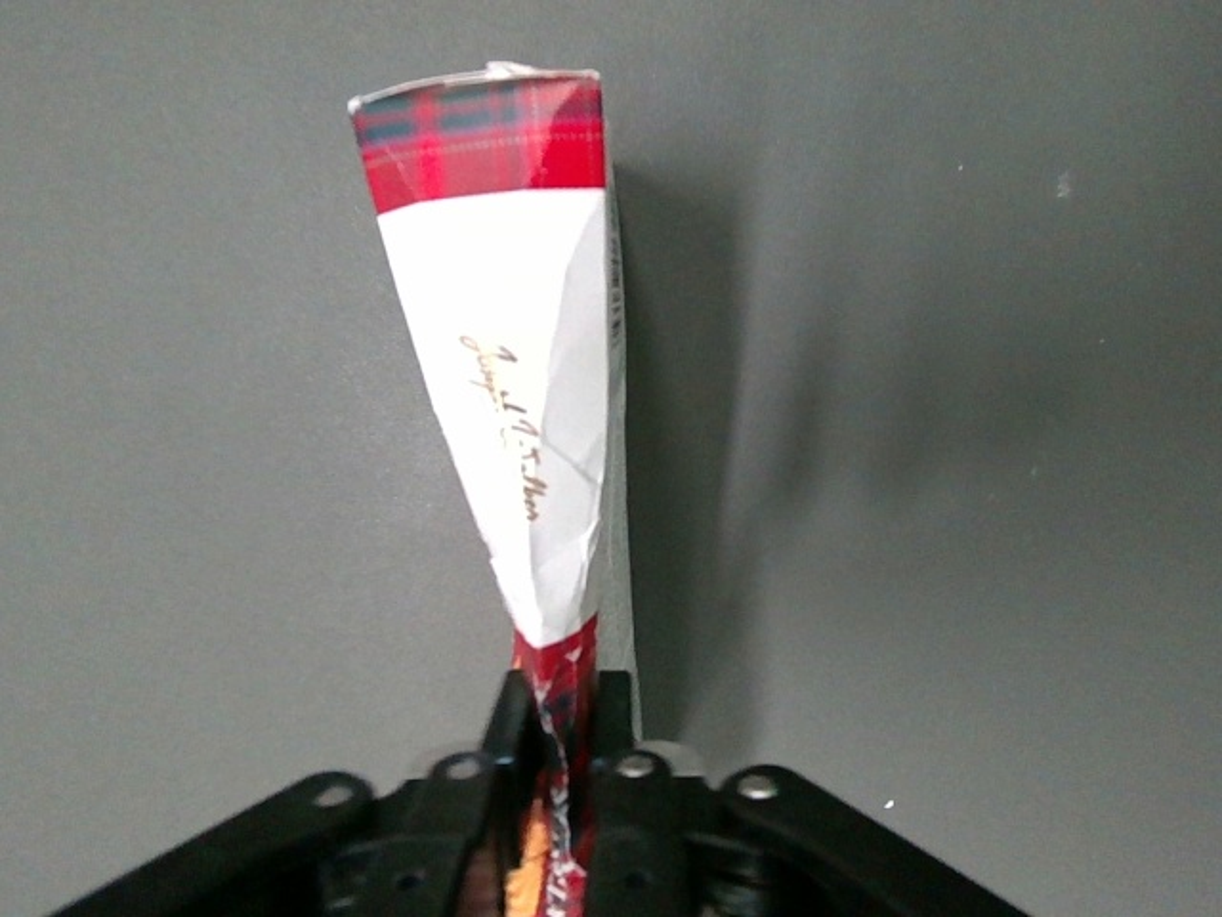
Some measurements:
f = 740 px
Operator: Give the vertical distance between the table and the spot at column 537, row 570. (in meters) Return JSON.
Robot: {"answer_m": 0.111}
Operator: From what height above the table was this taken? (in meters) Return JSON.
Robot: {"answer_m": 0.228}
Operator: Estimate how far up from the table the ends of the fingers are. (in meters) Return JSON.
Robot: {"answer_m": 0.084}
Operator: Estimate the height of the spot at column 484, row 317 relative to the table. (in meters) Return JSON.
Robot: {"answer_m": 0.108}
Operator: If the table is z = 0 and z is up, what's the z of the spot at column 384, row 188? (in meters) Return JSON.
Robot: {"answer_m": 0.104}
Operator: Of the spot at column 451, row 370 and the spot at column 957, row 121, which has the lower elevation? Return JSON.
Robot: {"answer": "spot at column 957, row 121"}
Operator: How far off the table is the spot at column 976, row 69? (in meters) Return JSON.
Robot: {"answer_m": 0.000}
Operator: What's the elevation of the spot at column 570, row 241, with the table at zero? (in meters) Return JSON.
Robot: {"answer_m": 0.106}
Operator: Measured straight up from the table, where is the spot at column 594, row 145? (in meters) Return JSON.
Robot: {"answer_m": 0.103}
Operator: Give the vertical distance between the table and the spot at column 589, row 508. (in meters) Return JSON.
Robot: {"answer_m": 0.106}
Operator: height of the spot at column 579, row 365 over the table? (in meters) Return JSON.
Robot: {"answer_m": 0.106}
